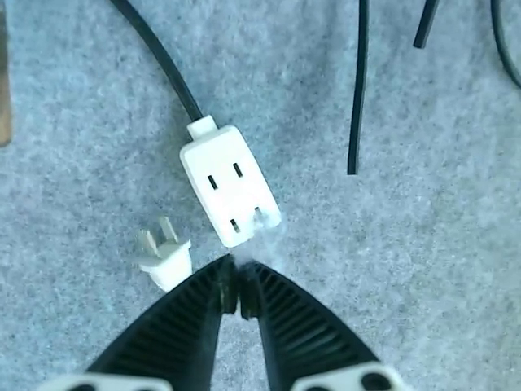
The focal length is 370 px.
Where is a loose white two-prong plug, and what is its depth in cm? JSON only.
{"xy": [164, 257], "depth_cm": 17.2}
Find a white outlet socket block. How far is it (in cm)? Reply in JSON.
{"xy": [229, 187], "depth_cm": 15.9}
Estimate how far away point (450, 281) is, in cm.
22.3
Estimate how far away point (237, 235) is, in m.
0.165
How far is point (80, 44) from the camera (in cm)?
14.6
